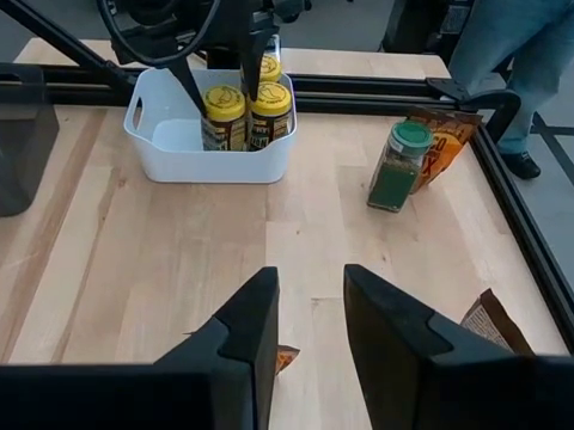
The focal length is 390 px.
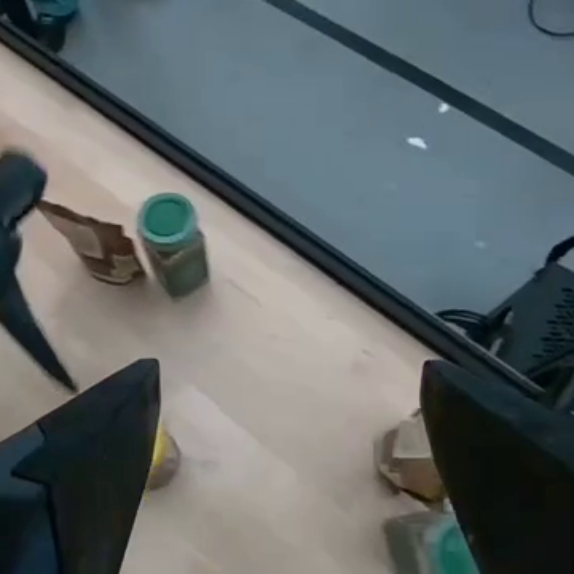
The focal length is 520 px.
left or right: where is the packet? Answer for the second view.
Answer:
left
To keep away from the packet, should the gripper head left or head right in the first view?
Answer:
left
